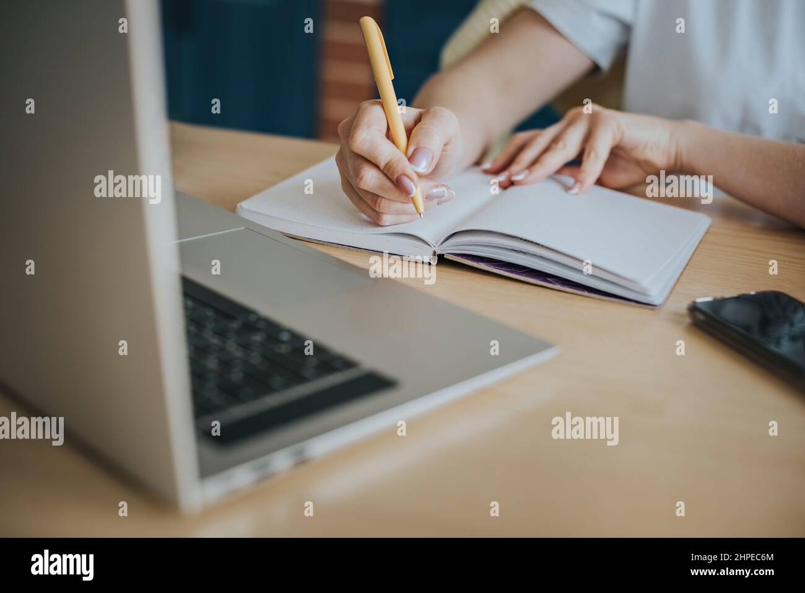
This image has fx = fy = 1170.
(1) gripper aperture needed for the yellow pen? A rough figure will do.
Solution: 9 millimeters
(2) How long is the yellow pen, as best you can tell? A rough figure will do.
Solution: 133 millimeters
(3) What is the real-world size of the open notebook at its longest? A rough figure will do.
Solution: 286 millimeters
